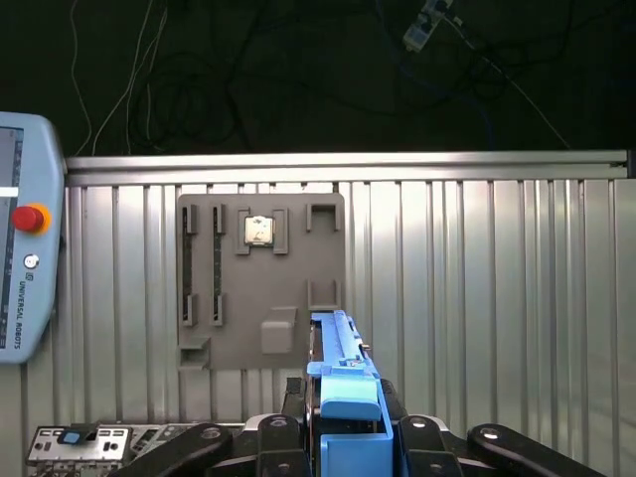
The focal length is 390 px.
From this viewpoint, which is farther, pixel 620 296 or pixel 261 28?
pixel 261 28

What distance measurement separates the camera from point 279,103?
1.34 m

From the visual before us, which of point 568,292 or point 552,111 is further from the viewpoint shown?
point 552,111

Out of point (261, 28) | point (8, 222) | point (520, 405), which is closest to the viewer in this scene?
point (8, 222)

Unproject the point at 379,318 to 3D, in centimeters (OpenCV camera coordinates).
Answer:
(7.8, 9.5, 50.2)

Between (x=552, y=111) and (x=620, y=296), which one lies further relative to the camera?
(x=552, y=111)

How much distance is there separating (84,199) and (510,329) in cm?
57.0

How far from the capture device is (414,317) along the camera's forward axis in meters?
0.50

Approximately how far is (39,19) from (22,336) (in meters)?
1.39

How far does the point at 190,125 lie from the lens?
1339mm

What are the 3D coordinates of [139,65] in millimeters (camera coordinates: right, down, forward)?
(-613, -615, 1338)

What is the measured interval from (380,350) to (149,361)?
0.29 metres

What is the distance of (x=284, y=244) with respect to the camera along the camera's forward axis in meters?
0.48

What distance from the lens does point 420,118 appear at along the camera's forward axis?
4.431 ft

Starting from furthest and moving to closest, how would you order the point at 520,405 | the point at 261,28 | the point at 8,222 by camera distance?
the point at 261,28
the point at 520,405
the point at 8,222

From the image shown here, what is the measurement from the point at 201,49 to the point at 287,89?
1.077ft

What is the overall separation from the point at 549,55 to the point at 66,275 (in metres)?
1.58

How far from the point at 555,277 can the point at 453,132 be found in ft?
3.16

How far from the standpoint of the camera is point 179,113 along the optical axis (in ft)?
4.39

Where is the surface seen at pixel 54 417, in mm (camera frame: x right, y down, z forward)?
(-334, 221, 492)

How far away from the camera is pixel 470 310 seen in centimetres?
50.4

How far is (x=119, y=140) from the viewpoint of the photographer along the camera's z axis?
1338mm

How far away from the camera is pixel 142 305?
496mm
